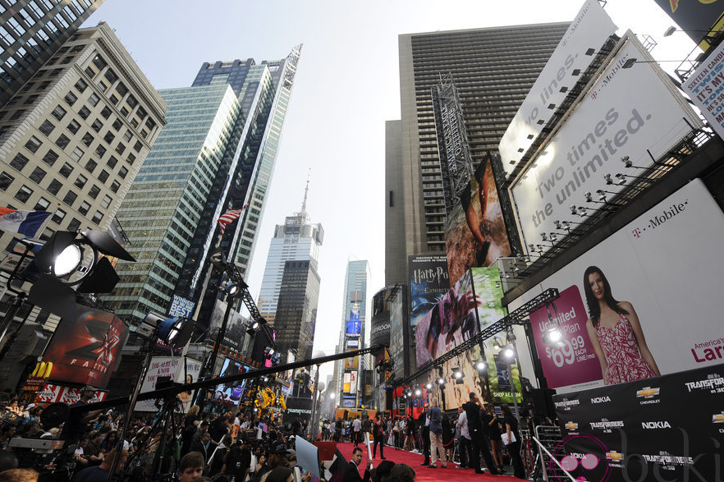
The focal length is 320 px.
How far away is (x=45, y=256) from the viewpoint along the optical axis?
12.3 ft

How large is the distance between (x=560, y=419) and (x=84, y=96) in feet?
219

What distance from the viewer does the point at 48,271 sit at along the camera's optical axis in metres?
3.74

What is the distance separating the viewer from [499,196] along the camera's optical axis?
23.8 meters

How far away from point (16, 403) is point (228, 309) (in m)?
10.6

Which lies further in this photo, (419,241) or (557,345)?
(419,241)

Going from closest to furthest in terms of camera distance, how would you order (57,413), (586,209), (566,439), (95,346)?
(57,413) → (566,439) → (586,209) → (95,346)

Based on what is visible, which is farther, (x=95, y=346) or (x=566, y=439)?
(x=95, y=346)

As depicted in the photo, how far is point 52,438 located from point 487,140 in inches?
2287

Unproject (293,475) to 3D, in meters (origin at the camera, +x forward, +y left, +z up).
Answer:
(3.81, 0.78, -2.72)

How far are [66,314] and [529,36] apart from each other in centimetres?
9080

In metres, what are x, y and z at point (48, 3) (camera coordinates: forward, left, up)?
(51.34, 49.56, 37.79)

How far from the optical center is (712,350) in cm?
830

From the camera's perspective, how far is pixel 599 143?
14379 mm

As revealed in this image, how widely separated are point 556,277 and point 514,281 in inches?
257

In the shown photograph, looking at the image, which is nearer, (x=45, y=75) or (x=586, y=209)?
(x=586, y=209)

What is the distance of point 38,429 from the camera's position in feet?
28.0

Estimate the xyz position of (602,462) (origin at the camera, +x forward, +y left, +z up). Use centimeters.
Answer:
(530, -408, -373)

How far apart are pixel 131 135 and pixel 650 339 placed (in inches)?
2788

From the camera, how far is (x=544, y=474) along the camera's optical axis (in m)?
6.65

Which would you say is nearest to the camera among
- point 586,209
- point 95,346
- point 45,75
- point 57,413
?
point 57,413

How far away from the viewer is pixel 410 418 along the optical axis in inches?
775

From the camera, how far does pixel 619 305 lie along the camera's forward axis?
11.4 metres
